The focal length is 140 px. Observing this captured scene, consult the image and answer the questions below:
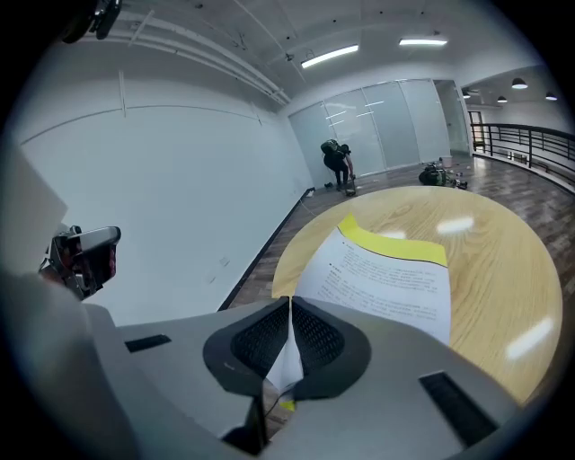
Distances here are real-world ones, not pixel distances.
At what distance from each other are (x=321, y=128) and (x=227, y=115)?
2622mm

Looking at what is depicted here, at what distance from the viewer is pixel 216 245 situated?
130.2cm

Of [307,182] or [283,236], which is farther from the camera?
[307,182]

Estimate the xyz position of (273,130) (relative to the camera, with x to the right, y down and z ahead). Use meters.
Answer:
(-0.405, -2.467, 2.842)

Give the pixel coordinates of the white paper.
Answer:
(387, 274)

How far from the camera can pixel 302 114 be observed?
3.08 metres

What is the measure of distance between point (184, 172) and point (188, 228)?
1.850ft

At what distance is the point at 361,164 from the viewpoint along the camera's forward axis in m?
3.36

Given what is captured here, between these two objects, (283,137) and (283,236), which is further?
(283,137)

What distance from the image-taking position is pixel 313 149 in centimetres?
356.3

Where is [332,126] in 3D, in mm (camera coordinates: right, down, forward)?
(1153, -2872, 3045)

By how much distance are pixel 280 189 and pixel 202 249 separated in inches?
77.41

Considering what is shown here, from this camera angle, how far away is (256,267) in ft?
5.63

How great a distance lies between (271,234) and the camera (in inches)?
86.11

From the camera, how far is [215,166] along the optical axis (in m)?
1.39

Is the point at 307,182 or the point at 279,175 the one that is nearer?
the point at 279,175

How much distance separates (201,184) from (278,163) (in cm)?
196.2

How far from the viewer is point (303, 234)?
406mm
